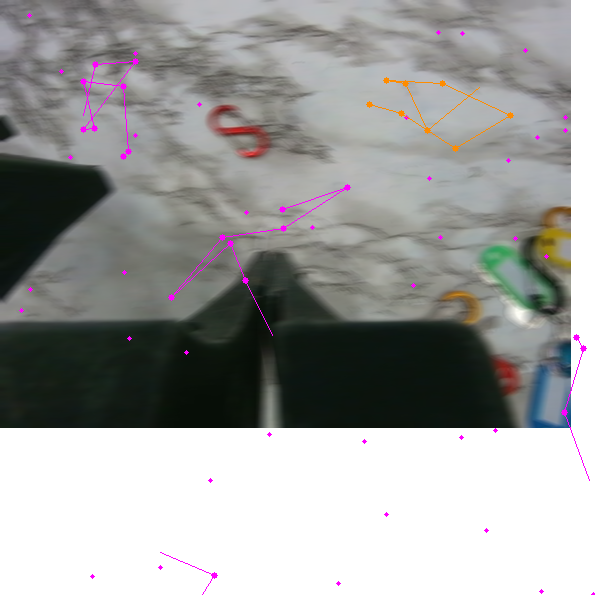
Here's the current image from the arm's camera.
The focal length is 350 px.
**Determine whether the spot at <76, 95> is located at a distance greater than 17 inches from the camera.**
nope

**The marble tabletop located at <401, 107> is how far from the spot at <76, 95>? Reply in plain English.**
The marble tabletop located at <401, 107> lies at a distance from the spot at <76, 95> of about 10.2 inches.

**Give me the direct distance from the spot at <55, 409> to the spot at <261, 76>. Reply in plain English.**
Measured point to point, the spot at <55, 409> and the spot at <261, 76> are 10.9 inches apart.

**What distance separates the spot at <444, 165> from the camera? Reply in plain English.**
The spot at <444, 165> is at a depth of 9.9 inches.

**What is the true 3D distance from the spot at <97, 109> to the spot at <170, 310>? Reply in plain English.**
The direct distance between the spot at <97, 109> and the spot at <170, 310> works out to 6.8 inches.

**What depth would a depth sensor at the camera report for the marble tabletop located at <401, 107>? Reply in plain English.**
The photo places the marble tabletop located at <401, 107> at a depth of 10.3 inches.

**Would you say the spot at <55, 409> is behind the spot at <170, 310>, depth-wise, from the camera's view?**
nope

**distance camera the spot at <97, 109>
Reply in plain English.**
The estimated depth of the spot at <97, 109> from the camera is 11.0 inches.

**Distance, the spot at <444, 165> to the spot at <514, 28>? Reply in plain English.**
The 3D distance between the spot at <444, 165> and the spot at <514, 28> comes to 5.0 inches.

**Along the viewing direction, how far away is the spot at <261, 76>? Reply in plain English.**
The spot at <261, 76> sits 10.8 inches from the camera.

